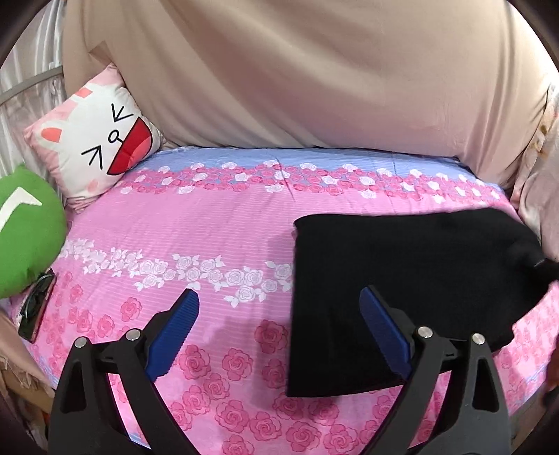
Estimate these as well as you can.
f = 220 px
Of point x=228, y=82 and point x=247, y=353, the one nearer the lens is point x=247, y=353.
Seen from the camera, point x=293, y=220 lies at a depth of 362 mm.
Point x=334, y=192 appears at a camera distance of 420 mm.
Measured from the camera, the closer of point x=251, y=157 and point x=216, y=336 is point x=216, y=336.
From the lens, point x=105, y=215 is about 389 mm away.
The real-world distance between point x=334, y=192 and point x=293, y=220 is approximately 121 mm.
